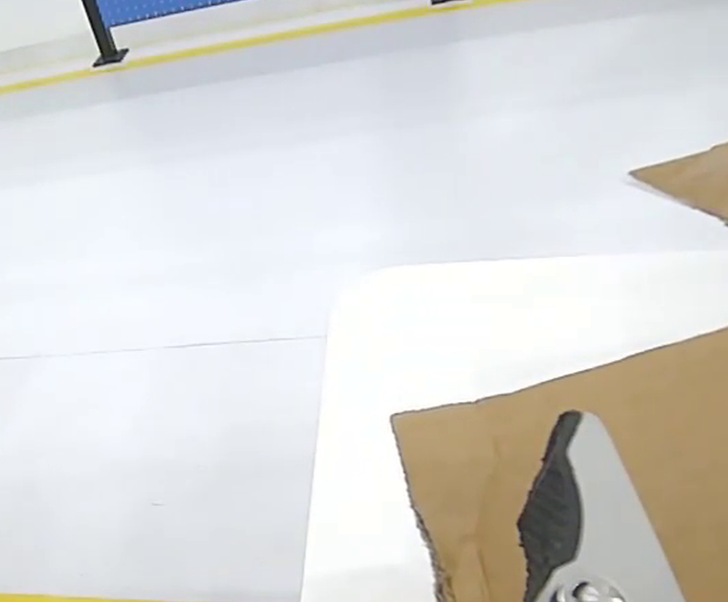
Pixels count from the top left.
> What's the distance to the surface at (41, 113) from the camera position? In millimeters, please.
Around 2448 mm
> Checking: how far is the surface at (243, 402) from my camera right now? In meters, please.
Around 1.269 m
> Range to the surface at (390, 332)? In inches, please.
Around 16.4 in
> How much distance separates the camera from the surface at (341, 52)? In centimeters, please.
Around 251.4 cm
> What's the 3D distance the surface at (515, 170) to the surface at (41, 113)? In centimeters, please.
Around 179.5 cm
